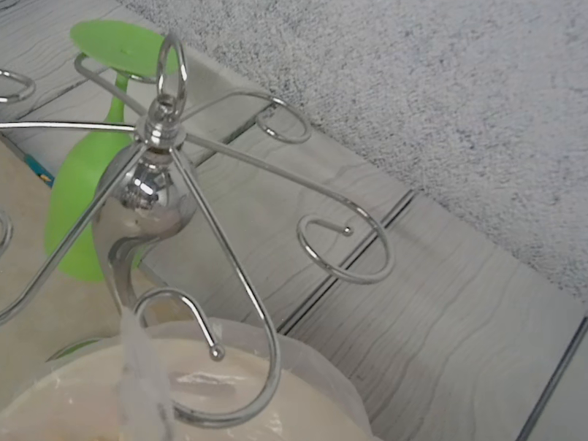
[request] How far does the camera sit from the surface at column 305, row 429?
[reply] Somewhere near 22.0 cm.
[request] Is the camera more than 110 cm away from the surface at column 313, row 20?
[reply] No.
[request] distance from camera to the surface at column 587, row 295?
[reply] Estimated at 48.6 cm.
[request] What is the depth value of the surface at column 569, row 210?
[reply] The depth is 45.5 cm.
[request] Range to the surface at column 462, row 310?
[reply] The camera is 47.4 cm from the surface at column 462, row 310.
[request] please estimate depth for the surface at column 499, row 349
[reply] Depth: 46.3 cm.
[request] the surface at column 290, row 319 further than 30 cm from cam
[reply] Yes.
[request] how far is the surface at column 499, row 349 from the surface at column 305, row 429 in real life
[reply] Around 29.2 cm, point to point.
